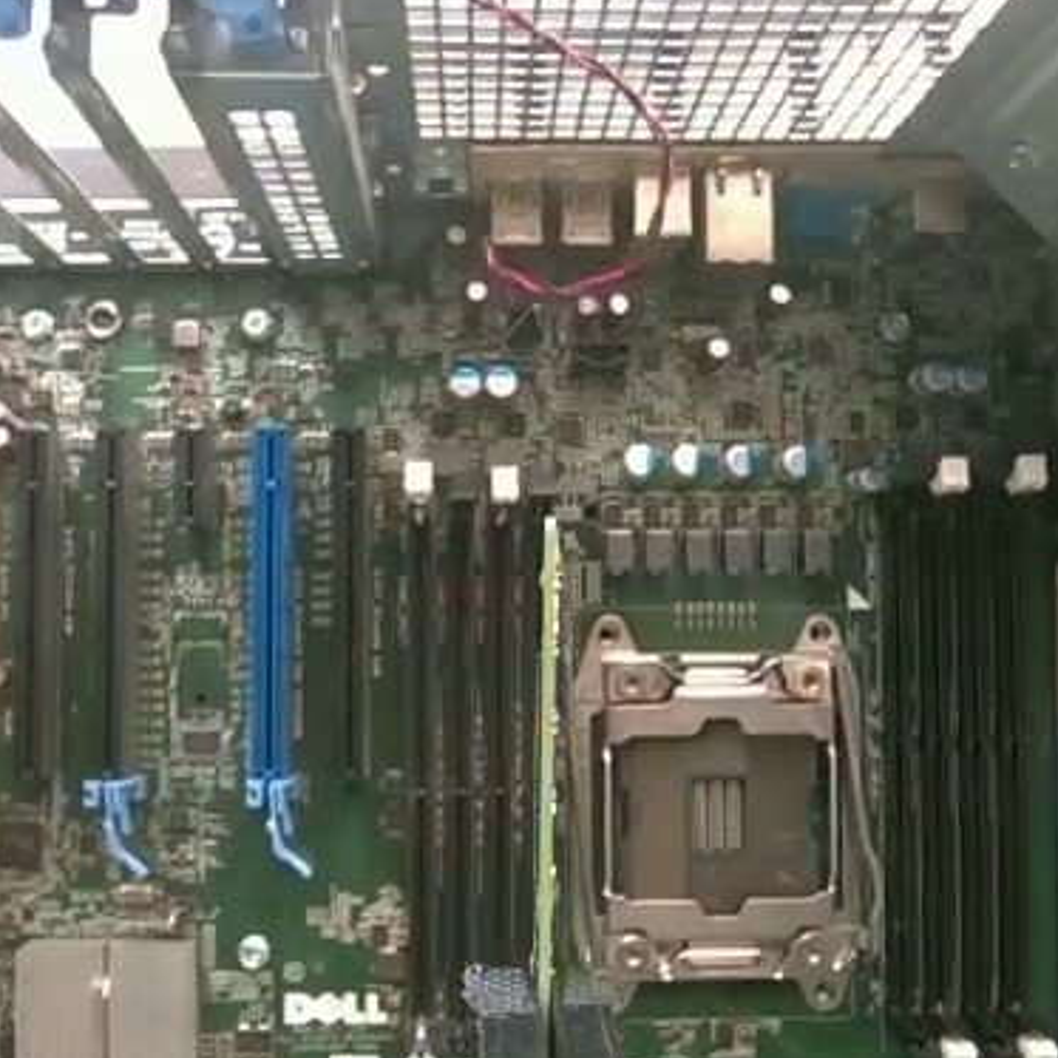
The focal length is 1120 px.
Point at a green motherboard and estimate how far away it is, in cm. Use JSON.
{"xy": [194, 648], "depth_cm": 29.2}
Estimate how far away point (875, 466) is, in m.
0.295
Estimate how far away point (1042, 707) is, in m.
0.293
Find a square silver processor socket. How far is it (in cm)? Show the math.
Position in the image: (716, 801)
Edges: (717, 653), (717, 979)
Apparent size = 979 - 653 = 326 px
Physical size ~ 8.3 cm
Distance from the camera = focal length * physical size / apparent size = 1120 * 8.3 / 326 = 28.5 cm
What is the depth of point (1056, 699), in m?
0.294
